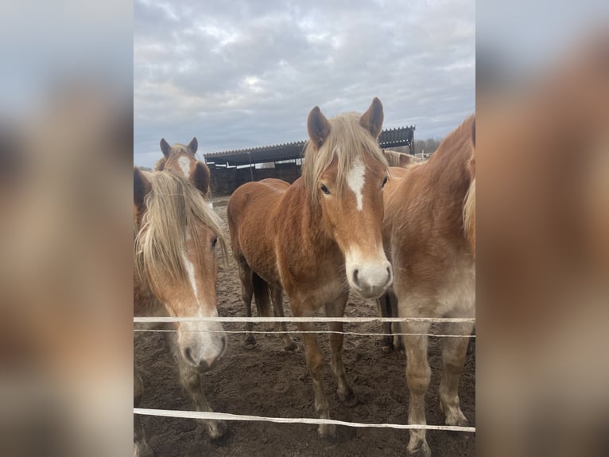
The horse near (318, 236) is how far from the camera (m)? Format: JSON
Answer: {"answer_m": 1.58}
